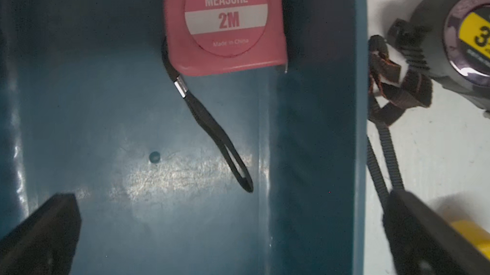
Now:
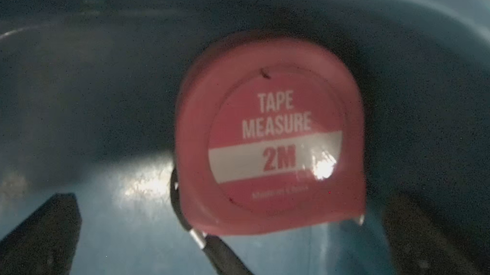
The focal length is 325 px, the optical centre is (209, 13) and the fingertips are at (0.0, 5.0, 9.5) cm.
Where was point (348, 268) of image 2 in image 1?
[284, 116]
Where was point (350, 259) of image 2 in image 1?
[285, 110]
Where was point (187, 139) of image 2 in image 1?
[171, 7]
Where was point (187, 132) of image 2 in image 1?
[171, 2]
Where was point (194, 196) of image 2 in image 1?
[176, 47]
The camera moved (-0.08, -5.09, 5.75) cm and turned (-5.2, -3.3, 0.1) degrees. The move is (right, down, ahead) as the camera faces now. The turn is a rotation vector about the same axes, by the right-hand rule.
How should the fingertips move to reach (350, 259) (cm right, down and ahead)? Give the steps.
In image 1: (285, 110)
Lens distortion: small
With the camera's turn undone = (285, 110) rotated by (5.2, 3.3, -0.1) degrees = (303, 80)
Shift in y = 80 - 259 = -179 px
Pixels from centre = 80 - 13 = 67 px
Depth = (focal length × move down - pixels from centre × move ahead) / shift = (325 × (-5.09) - 67 × 5.75) / (-179) = (-1654.25 - 385.25) / (-179) = -2039.5 / (-179) = 11.4 cm
Right of the camera ≈ 4.9 cm
Down from the camera ≈ 8.1 cm
From the fingertips = (right, down, depth) - fingertips = (4.9, 8.1, 11.4) - (0.0, 5.0, 9.5) = (4.9, 3.1, 1.9) cm
Would the fingertips close on that exact spot? no
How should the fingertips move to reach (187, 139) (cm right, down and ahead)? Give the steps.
In image 1: (171, 7)
Lens distortion: small
With the camera's turn undone = (171, 7) rotated by (5.2, 3.3, -0.1) degrees = (190, -22)
Shift in y = -22 - 139 = -161 px
Pixels from centre = -22 - 13 = -35 px
Depth = (focal length × move down - pixels from centre × move ahead) / shift = (325 × (-5.09) - (-35) × 5.75) / (-161) = (-1654.25 - (-201.25)) / (-161) = -1453 / (-161) = 9.0 cm
Right of the camera ≈ -0.6 cm
Down from the camera ≈ 3.3 cm
From the fingertips = (right, down, depth) - fingertips = (-0.6, 3.3, 9.0) - (0.0, 5.0, 9.5) = (-0.6, -1.7, -0.5) cm
Would the fingertips close on that exact spot? no
